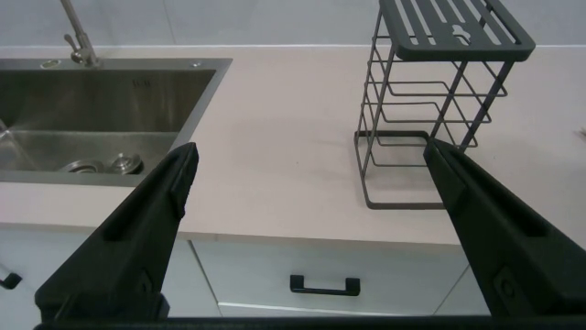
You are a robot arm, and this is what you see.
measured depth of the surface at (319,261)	15.1 inches
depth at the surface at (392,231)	13.3 inches
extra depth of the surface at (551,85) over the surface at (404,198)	8.1 inches
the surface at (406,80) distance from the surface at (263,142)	13.5 inches
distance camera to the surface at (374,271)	15.4 inches
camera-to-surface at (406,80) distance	24.0 inches
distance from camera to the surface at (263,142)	18.4 inches
